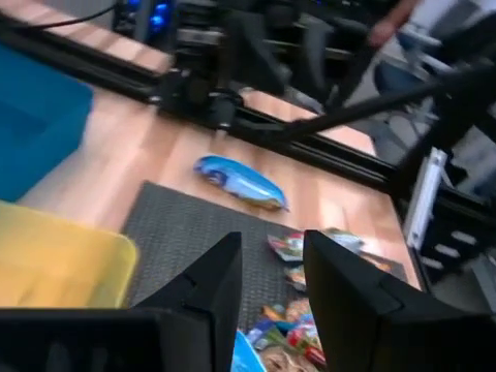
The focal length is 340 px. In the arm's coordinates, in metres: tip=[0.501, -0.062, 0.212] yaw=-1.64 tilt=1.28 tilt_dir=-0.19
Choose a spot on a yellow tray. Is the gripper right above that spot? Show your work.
Yellow tray: at (2, 256)
Where the gripper would land: below the image
Offset right in the image ≈ -0.151 m
Offset up in the image ≈ 0.107 m
Image right, in the arm's axes = (cos(yaw), sin(yaw)) = (cos(-1.64), sin(-1.64)) = (-0.069, -0.998)
Image up, in the arm's axes = (-sin(yaw), cos(yaw)) = (0.998, -0.069)
Move = offset right × image right + offset up × image up = -0.151 × (-0.069, -0.998) + 0.107 × (0.998, -0.069) = (0.117, 0.143) m
Target = tip + move = (0.501, -0.062) + (0.117, 0.143) = (0.618, 0.081) m
Length of the move = √(0.117² + 0.143²) = 0.185 m
Lined up (within 0.02 m)? 0.185 ≥ 0.02, so no
